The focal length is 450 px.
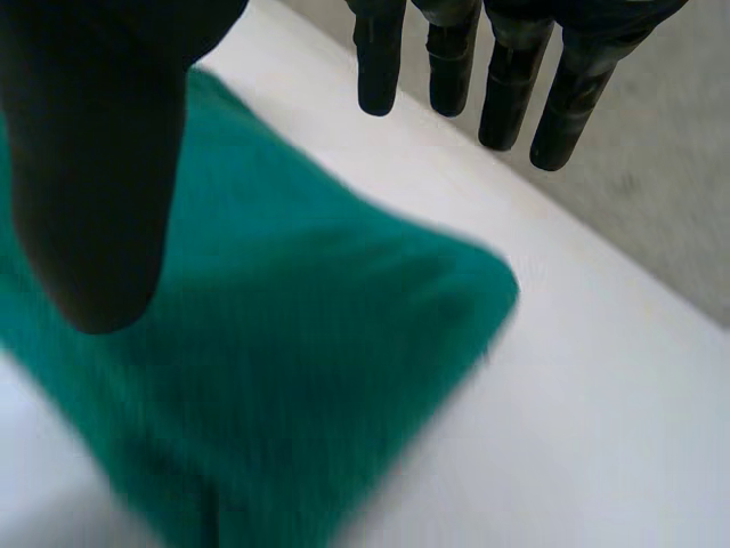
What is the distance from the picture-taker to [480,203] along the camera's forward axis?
21.54 inches

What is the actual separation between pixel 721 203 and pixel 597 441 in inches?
14.56

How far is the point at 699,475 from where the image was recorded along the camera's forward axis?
0.36m

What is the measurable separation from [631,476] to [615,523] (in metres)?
0.05

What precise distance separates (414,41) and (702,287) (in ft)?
1.78

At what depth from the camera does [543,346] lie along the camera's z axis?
40.8 centimetres

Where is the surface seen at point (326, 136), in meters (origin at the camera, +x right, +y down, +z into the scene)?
(-0.040, -0.157, 0.528)

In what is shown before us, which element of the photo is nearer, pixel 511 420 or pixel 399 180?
pixel 511 420

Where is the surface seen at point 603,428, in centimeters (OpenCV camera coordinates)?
(19.8, 12.9, 36.3)

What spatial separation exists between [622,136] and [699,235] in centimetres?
15.5

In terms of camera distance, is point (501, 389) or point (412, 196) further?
point (412, 196)

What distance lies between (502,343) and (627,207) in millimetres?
334

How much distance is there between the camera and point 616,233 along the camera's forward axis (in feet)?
1.97

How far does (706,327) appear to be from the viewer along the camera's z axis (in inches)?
21.12

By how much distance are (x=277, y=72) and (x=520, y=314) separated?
1.454 ft

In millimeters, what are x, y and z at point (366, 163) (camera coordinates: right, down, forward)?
(7, -122, 518)

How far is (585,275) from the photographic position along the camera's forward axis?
0.52 metres

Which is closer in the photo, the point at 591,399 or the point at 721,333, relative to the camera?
the point at 591,399

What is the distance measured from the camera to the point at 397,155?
0.55 meters

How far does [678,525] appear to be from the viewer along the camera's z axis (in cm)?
32.2

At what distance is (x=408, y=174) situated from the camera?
1.762 feet
